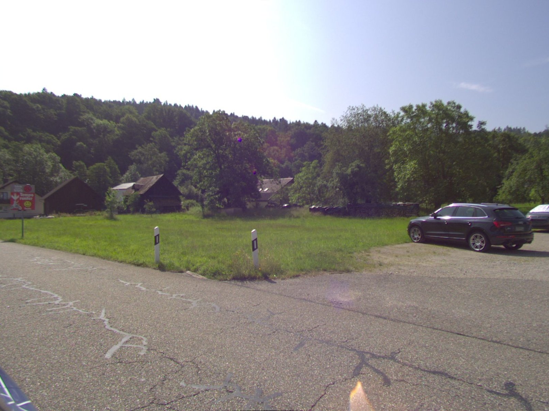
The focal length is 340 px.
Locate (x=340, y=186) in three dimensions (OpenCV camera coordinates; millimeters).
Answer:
(7545, -2105, 39534)

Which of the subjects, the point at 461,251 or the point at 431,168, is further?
the point at 431,168

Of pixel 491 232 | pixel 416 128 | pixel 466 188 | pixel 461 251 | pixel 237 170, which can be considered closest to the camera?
pixel 491 232

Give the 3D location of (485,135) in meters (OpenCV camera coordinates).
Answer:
(21.70, -7.07, 35.74)

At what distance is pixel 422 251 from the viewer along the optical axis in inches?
473

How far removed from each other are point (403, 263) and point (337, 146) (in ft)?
139

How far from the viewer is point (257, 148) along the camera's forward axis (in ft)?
164

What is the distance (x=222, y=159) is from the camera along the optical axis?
176ft

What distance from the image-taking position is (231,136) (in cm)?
4957

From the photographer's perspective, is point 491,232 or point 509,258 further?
point 491,232

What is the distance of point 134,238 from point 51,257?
9017 millimetres

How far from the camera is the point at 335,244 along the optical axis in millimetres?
13031

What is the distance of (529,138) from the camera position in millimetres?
40803

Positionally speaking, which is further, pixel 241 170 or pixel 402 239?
pixel 241 170

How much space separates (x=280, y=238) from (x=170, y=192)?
50.2m

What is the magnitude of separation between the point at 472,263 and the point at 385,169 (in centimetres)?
3623

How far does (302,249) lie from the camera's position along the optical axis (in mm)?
11704

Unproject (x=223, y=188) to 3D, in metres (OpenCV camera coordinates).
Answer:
(-7.23, -2.41, 48.39)

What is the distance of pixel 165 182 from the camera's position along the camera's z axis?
207 ft

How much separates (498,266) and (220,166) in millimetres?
46588

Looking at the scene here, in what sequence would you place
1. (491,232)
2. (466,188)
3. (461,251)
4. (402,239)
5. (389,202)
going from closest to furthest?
(491,232) → (461,251) → (402,239) → (466,188) → (389,202)

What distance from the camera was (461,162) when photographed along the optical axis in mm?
35903

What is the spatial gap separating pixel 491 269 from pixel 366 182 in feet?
124
